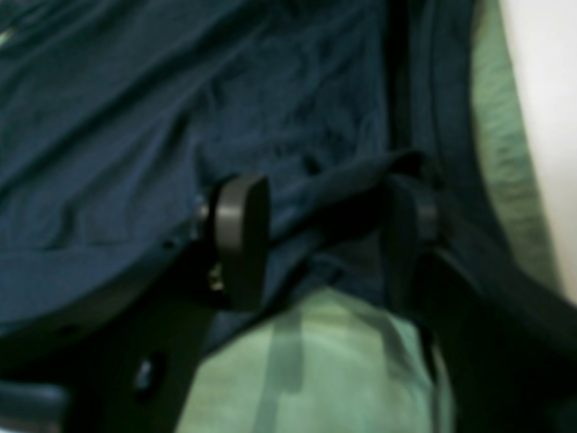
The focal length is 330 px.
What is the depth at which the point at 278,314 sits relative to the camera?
16.4 centimetres

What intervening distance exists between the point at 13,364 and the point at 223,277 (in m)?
0.047

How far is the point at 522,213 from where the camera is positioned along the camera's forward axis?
13.0 centimetres

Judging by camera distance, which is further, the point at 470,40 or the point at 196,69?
the point at 196,69

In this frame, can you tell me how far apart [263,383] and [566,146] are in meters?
0.178

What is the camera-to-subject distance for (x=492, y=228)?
0.435ft

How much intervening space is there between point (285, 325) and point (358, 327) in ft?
0.119

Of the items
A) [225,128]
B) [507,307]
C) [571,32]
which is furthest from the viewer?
[225,128]

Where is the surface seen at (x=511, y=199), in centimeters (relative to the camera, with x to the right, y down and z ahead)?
(9.7, -0.7, 13.3)

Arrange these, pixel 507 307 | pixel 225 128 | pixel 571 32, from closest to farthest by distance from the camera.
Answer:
pixel 507 307 < pixel 571 32 < pixel 225 128

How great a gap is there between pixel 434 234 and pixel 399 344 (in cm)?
8.6

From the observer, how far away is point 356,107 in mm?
163

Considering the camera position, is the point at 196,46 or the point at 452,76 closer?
the point at 452,76

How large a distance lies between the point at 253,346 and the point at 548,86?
0.611 ft

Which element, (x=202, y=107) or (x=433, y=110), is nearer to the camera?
(x=433, y=110)

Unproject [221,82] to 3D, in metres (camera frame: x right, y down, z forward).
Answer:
(-0.039, -0.081, 0.204)

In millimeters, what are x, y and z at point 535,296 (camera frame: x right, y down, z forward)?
(45, 15, 55)

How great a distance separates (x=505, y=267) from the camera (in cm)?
6.4

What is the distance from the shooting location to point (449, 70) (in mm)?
150

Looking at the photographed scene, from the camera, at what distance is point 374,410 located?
14.1cm

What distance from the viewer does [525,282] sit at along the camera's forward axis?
59 mm

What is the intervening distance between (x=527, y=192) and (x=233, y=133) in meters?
0.150

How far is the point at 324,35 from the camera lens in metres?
0.181
